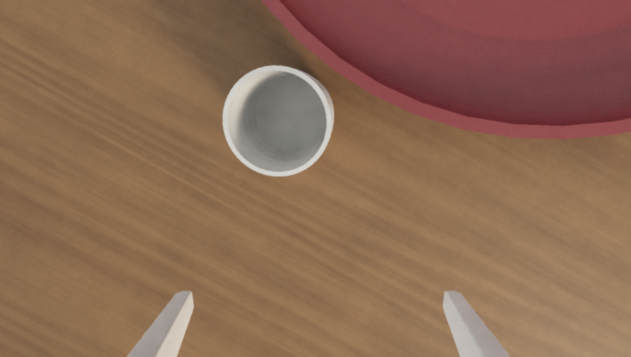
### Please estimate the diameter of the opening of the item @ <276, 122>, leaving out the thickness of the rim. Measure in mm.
34

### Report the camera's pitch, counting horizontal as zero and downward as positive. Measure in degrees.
75

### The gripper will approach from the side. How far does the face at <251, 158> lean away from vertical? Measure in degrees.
1

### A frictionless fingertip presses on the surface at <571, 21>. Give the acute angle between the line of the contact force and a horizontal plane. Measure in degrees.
90

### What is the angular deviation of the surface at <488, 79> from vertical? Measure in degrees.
66

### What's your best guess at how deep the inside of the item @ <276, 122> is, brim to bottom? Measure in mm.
34

